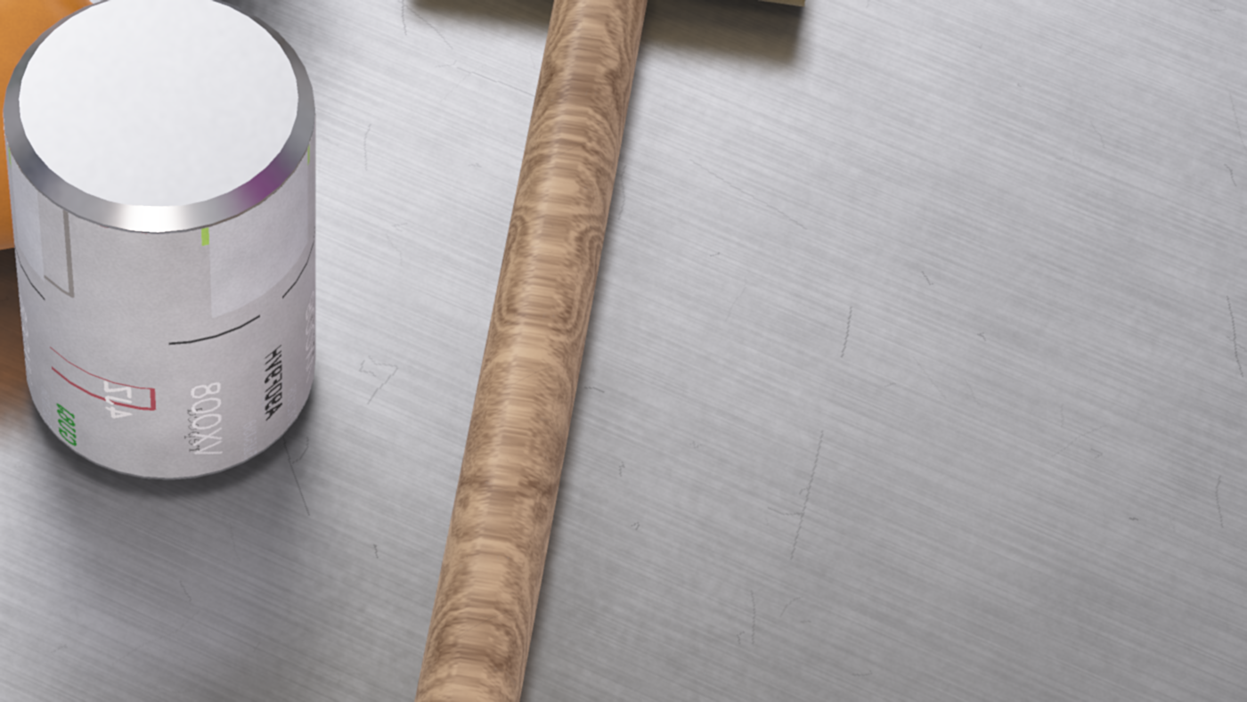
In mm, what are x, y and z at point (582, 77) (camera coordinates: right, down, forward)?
(-11, -72, 1167)

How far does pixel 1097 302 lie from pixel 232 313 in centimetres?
24.3

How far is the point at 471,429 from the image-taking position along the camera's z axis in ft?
3.629

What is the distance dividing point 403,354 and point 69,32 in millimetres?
138

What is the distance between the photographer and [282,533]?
110.6cm

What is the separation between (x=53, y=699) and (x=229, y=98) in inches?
6.08

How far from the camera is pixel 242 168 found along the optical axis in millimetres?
1035

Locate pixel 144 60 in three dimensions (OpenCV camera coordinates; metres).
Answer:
(-0.115, -0.070, 1.053)

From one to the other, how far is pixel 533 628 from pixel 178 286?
0.128 metres

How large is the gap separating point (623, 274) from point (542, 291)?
0.042 m

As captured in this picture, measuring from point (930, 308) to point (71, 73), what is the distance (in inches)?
9.68

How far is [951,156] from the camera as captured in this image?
46.89 inches

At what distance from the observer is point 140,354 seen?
1066mm

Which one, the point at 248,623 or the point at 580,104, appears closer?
the point at 248,623

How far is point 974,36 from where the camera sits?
47.91 inches

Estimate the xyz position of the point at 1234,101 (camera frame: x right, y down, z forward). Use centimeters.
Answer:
(16.8, -6.9, 120.8)

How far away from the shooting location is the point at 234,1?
121.0 cm

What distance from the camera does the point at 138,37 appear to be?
105.7 cm

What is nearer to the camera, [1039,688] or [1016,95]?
[1039,688]

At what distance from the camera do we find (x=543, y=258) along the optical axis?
1.130 meters

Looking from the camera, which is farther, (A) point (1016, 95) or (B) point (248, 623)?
(A) point (1016, 95)
